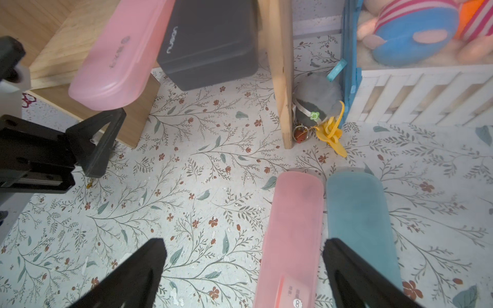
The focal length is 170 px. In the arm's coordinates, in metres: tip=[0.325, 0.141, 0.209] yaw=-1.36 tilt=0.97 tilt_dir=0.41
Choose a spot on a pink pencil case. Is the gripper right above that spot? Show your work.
Pink pencil case: at (112, 76)
Going straight down, the gripper lands at: (280, 248)
Offset right in the picture ≈ -0.104 m
Offset up in the picture ≈ 0.116 m
Picture right, in the arm's axes = (cos(yaw), sin(yaw)) = (cos(-1.36), sin(-1.36)) = (0.209, -0.978)
Picture up, in the arm's axes = (-sin(yaw), cos(yaw)) = (0.978, 0.209)
Move = offset right · picture right + offset up · picture up = -0.104 · (0.209, -0.978) + 0.116 · (0.978, 0.209) = (0.092, 0.126) m
New position = tip + move = (0.325, 0.141) + (0.092, 0.126) = (0.417, 0.267) m
Length of the move = √(0.092² + 0.126²) = 0.156 m
Lined up (within 0.02 m)? 0.156 ≥ 0.02, so no
